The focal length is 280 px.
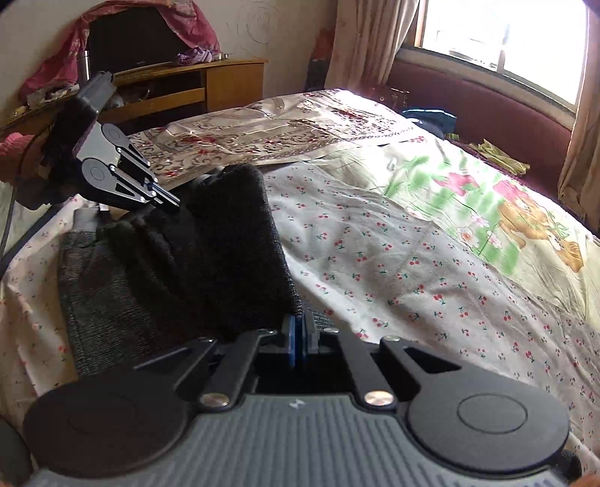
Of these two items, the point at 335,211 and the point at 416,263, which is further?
the point at 335,211

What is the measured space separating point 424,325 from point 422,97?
6.353 feet

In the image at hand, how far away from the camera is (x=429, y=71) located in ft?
5.060

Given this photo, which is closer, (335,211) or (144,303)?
(144,303)

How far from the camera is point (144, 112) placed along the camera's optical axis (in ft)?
3.289

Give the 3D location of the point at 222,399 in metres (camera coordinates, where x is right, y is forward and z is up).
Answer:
(-0.017, 0.055, -0.034)

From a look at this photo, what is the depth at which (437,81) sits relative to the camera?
5.023 ft

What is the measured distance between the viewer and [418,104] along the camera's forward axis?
1.657 meters

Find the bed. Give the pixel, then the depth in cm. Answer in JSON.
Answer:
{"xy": [413, 262], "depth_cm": 35.5}

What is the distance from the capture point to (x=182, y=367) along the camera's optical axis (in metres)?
0.068

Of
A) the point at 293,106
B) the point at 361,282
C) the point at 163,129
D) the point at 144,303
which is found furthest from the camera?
the point at 293,106

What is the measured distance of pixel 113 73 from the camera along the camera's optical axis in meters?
1.009

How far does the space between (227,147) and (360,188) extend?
1.039 feet

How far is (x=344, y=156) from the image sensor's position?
1.835 ft

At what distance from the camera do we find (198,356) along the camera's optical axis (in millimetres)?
75

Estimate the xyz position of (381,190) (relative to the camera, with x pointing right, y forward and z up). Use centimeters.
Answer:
(15.7, 49.0, 11.1)

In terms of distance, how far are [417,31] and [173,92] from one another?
6.040 feet

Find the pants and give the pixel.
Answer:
(210,262)

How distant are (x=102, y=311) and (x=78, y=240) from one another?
0.451 feet
